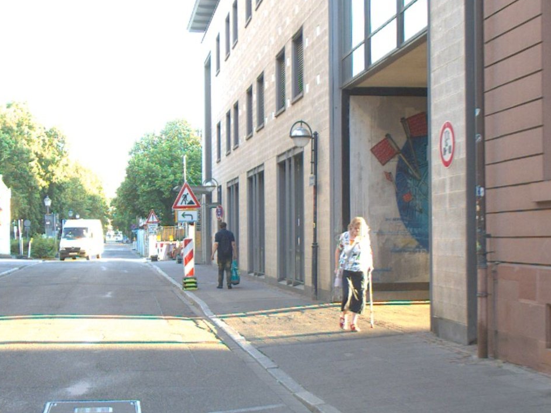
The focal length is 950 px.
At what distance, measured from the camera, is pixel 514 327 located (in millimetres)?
10544

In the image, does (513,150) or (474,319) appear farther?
(474,319)

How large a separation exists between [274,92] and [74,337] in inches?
541

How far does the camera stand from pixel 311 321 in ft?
53.1

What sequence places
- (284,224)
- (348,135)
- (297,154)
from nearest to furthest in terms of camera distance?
(348,135), (297,154), (284,224)

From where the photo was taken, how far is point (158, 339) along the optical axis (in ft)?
46.7

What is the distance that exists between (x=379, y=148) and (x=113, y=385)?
11032 millimetres

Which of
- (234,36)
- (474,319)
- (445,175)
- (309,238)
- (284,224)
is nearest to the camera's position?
(474,319)

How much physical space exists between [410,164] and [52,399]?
1227 centimetres

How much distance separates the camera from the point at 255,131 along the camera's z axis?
30.4 m

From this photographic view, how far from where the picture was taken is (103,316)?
60.4ft

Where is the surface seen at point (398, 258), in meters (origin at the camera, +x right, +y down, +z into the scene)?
(2.52, 1.03, 19.69)

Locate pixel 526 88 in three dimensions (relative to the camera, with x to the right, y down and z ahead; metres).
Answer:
(2.67, -1.20, 10.31)

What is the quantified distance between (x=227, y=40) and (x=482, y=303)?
28414 millimetres

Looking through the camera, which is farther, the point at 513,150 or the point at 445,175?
the point at 445,175

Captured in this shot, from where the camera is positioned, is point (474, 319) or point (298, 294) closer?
point (474, 319)

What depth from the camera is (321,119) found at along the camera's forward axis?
2064 centimetres

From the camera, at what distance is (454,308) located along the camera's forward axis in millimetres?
12521

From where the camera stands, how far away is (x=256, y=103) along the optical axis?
98.6 ft

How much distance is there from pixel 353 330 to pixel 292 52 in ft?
36.4

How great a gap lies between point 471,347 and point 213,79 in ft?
108

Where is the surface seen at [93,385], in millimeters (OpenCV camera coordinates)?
(-1894, 1789, 9725)

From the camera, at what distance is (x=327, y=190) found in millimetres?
19989
